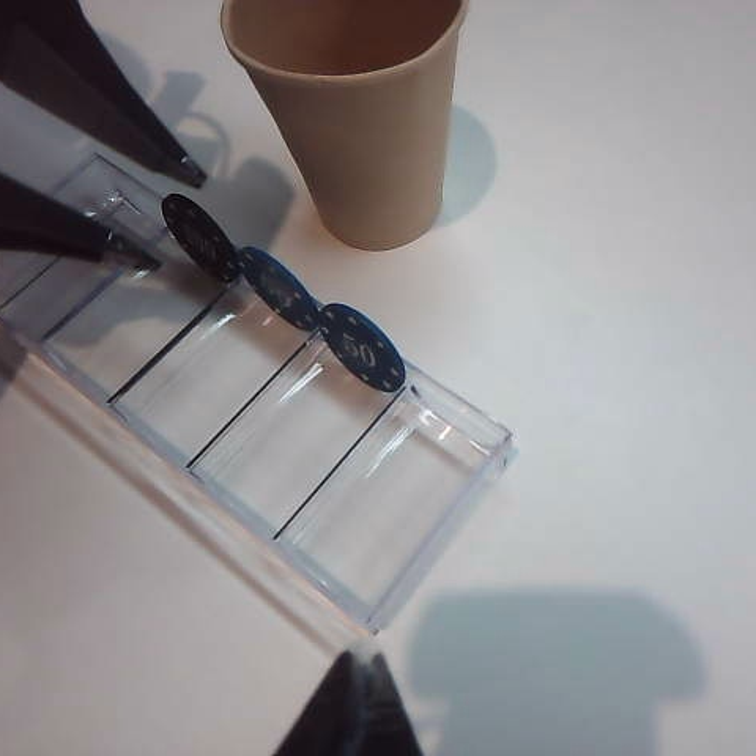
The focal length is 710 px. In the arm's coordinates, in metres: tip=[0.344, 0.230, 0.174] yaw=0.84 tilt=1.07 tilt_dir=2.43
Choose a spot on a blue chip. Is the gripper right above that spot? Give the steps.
Blue chip: at (358, 342)
Where the gripper would land: (418, 725)
Error right in the image ~ -0.021 m
Error up in the image ~ 0.114 m
Image right, in the arm's axes = (cos(yaw), sin(yaw)) = (cos(0.84), sin(0.84)) = (0.667, 0.745)
Image up, in the arm's axes = (-sin(yaw), cos(yaw)) = (-0.745, 0.667)
Move = error right * image right + error up * image up = -0.021 * (0.667, 0.745) + 0.114 * (-0.745, 0.667) = (-0.099, 0.060) m
Goal = tip + move = (0.344, 0.230) + (-0.099, 0.060) = (0.245, 0.290) m
Distance to move = sqrt((-0.099)**2 + 0.060**2) = 0.116 m
Lined up (within 0.02 m)? 0.116 >= 0.02, so no
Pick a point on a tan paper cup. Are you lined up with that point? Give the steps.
Tan paper cup: at (301, 46)
Where the gripper would land: (418, 725)
Error right in the image ~ -0.042 m
Error up in the image ~ 0.209 m
Image right, in the arm's axes = (cos(yaw), sin(yaw)) = (cos(0.84), sin(0.84)) = (0.667, 0.745)
Image up, in the arm's axes = (-sin(yaw), cos(yaw)) = (-0.745, 0.667)
Move = error right * image right + error up * image up = -0.042 * (0.667, 0.745) + 0.209 * (-0.745, 0.667) = (-0.184, 0.108) m
Goal = tip + move = (0.344, 0.230) + (-0.184, 0.108) = (0.160, 0.338) m
Distance to move = sqrt((-0.184)**2 + 0.108**2) = 0.213 m
Lined up (within 0.02 m)? 0.213 >= 0.02, so no
